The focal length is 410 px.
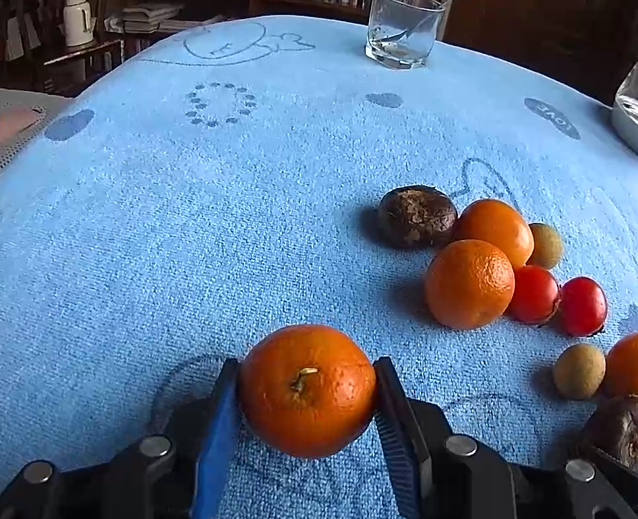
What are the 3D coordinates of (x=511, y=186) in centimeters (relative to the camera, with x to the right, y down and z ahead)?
(13.2, -5.0, 25.4)

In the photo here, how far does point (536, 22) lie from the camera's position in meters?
1.396

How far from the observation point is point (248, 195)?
202mm

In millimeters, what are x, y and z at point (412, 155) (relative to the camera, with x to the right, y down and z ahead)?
(61, -68, 254)

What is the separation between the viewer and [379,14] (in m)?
0.350

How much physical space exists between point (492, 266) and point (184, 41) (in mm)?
349

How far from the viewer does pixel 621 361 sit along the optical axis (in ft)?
0.479

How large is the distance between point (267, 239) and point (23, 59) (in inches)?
121.88

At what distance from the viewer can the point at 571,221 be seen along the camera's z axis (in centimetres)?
24.1

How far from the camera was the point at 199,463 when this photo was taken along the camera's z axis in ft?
0.233

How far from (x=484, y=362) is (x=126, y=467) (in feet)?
0.470

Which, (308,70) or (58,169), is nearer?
(58,169)

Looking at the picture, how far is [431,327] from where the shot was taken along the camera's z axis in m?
0.168

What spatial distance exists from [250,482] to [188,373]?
4.5cm

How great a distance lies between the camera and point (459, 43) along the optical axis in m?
1.609

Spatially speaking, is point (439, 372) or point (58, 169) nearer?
point (439, 372)

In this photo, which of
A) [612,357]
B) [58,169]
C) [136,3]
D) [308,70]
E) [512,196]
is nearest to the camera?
[612,357]
